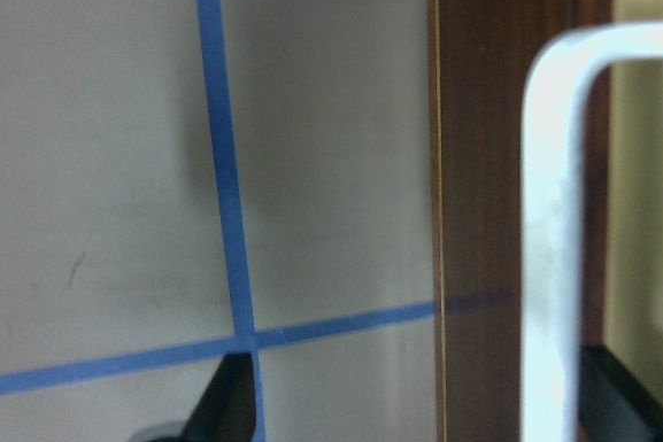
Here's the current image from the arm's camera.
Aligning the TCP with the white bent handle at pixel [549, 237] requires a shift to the right.
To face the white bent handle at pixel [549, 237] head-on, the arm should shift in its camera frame up.
